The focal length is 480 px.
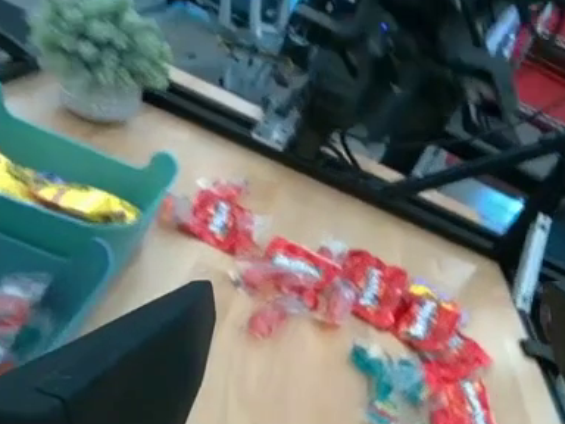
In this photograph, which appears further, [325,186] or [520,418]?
[325,186]

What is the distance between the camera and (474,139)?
1.040 metres

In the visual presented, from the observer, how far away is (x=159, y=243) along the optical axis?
1.562ft

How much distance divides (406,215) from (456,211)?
0.452 ft

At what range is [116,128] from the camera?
621 millimetres

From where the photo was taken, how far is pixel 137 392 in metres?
0.076

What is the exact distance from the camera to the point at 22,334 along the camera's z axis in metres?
0.321

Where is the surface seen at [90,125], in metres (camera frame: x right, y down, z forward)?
(-0.230, -0.104, 0.605)

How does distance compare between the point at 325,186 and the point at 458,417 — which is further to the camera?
the point at 325,186

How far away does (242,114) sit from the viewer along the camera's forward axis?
78.3 cm

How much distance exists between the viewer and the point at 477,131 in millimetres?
1055

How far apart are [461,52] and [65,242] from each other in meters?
0.331

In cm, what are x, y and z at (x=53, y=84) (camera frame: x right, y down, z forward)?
(-29.3, -16.4, 65.0)

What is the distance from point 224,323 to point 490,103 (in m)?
0.291

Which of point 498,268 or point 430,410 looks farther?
point 498,268

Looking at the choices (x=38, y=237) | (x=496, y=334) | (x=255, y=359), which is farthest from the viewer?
(x=496, y=334)

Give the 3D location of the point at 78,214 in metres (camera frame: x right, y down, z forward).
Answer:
(-0.164, 0.002, 0.408)

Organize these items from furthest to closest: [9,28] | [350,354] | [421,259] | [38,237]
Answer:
[9,28]
[421,259]
[350,354]
[38,237]

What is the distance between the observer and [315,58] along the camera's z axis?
2.143 ft

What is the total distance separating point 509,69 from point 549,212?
0.427 m

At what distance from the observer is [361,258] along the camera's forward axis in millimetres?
553

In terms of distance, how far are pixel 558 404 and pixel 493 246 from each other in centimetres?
29.2

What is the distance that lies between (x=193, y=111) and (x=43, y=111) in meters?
0.203
